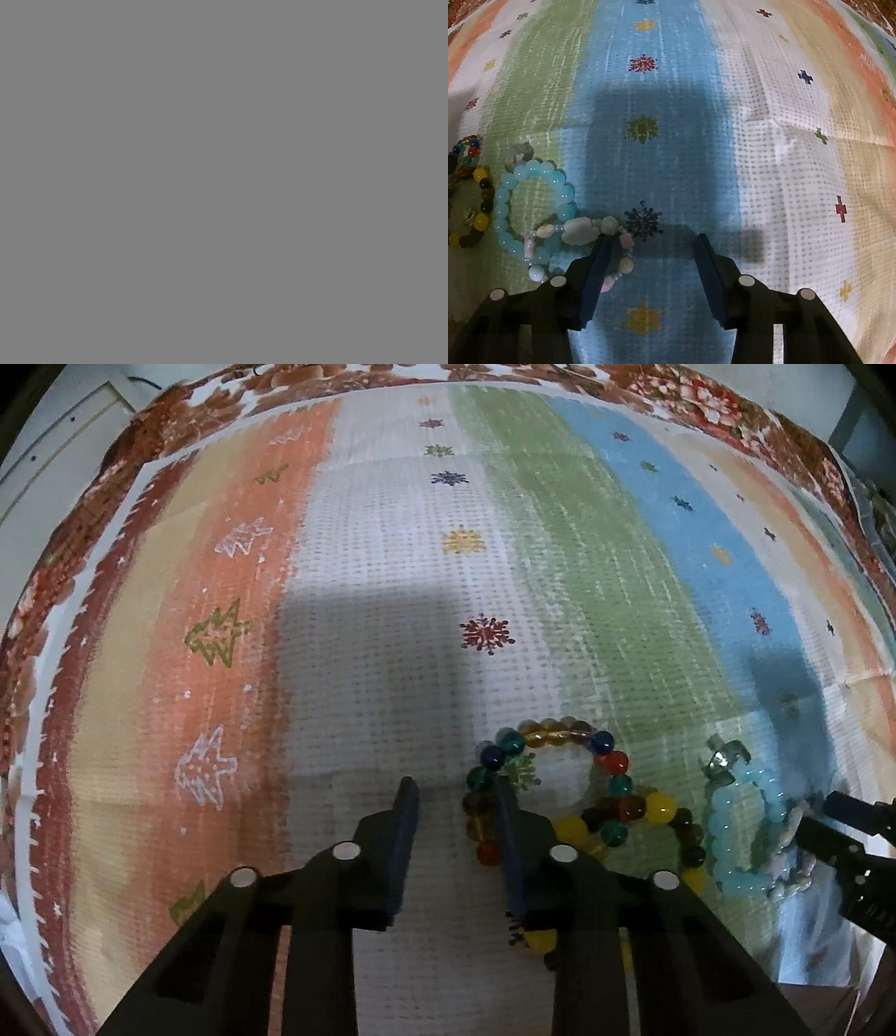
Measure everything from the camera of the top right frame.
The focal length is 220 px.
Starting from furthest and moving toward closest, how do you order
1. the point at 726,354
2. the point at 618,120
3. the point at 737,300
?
the point at 618,120
the point at 726,354
the point at 737,300

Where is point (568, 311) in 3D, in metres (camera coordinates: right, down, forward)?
(-0.035, 0.045, 0.058)

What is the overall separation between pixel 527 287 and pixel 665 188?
114 mm

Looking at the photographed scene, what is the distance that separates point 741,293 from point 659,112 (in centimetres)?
11.7

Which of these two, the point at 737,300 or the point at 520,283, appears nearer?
the point at 737,300

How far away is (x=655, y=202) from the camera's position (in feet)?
0.406

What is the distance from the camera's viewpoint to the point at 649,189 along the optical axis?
0.412ft

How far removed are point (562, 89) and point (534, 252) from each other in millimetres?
125

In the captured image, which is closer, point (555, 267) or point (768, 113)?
point (555, 267)

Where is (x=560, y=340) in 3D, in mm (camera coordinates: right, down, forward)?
(-31, 46, 43)

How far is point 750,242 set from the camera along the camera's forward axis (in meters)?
0.117

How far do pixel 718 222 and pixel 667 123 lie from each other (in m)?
0.070

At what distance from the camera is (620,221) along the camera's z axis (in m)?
0.120

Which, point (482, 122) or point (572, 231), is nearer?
point (572, 231)

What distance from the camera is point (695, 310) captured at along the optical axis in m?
0.106

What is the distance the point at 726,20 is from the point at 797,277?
236mm

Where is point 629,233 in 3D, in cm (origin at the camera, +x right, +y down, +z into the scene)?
(-2.4, 2.9, 11.9)

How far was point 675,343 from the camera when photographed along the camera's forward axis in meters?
0.099

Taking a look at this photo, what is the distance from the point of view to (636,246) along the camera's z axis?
11.7 cm

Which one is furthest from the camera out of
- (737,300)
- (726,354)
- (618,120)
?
(618,120)

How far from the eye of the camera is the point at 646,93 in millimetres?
143

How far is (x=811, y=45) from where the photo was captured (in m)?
0.173

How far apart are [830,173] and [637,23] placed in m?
0.215
